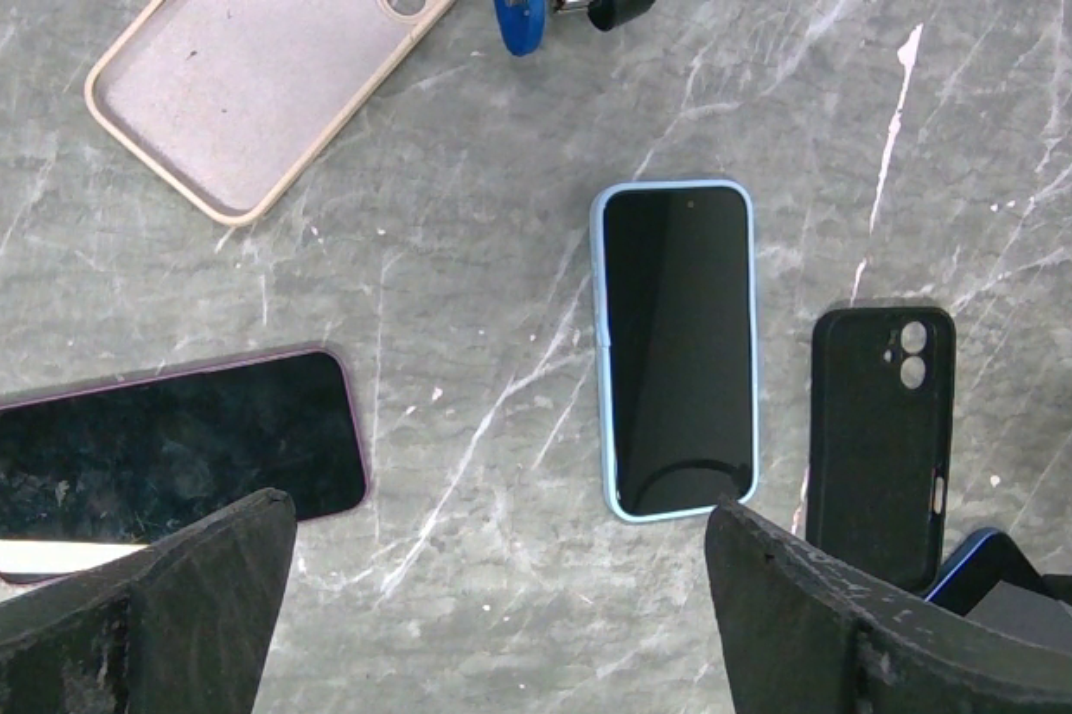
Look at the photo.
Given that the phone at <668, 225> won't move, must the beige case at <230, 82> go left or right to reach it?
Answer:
right
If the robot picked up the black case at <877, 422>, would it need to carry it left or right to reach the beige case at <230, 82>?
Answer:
left
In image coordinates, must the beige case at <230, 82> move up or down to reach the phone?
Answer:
down
